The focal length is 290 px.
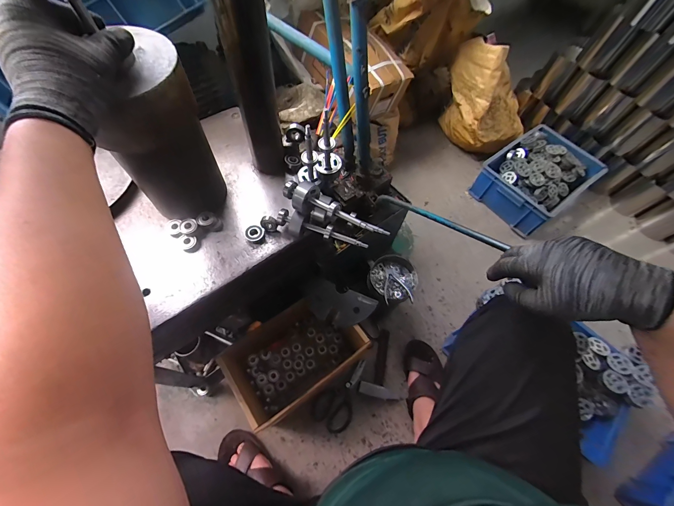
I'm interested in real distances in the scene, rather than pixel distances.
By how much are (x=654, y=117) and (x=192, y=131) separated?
5.037ft

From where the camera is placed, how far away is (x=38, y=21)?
251mm

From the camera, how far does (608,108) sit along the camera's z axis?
1.21 meters

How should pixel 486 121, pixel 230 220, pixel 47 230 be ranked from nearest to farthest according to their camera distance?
pixel 47 230
pixel 230 220
pixel 486 121

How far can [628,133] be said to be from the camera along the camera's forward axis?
1.18m

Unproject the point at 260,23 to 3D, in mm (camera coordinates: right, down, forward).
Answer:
(-101, -304, 387)

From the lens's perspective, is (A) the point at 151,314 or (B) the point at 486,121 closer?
(A) the point at 151,314

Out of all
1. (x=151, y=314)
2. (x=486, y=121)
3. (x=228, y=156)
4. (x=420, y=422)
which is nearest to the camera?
(x=151, y=314)

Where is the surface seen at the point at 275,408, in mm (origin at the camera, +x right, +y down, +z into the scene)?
(-158, 398, 750)

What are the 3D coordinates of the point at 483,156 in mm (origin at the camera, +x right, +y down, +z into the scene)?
(620, -409, 1235)

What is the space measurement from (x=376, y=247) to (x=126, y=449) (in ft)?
2.93

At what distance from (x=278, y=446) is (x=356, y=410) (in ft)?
0.73

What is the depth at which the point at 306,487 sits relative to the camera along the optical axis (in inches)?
28.99

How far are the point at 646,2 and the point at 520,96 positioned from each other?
0.41 meters

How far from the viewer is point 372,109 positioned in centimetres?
100.8

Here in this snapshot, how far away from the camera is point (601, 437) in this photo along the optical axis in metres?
0.76

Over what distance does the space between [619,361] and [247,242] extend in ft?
3.19

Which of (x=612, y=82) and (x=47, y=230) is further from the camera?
(x=612, y=82)

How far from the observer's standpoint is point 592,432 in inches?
30.06

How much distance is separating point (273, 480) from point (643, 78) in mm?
1701

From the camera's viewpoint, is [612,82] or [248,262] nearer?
[248,262]

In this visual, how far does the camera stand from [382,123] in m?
1.07

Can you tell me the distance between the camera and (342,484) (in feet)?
1.35
